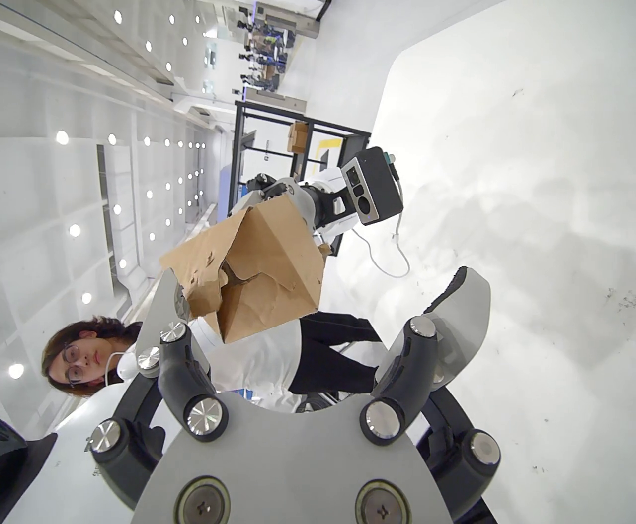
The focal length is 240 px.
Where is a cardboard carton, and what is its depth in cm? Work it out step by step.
Pixel: (250, 273)
Edges: (221, 222), (276, 325)
Apparent size = √((276 - 221)² + (325 - 222)²) = 117 px
True size ≈ 7.8 cm
Distance = focal length · true size / apparent size = 240 · 7.8 / 117 = 16.0 cm
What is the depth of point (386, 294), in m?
0.530
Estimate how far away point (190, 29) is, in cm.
460.4
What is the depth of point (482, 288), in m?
0.093
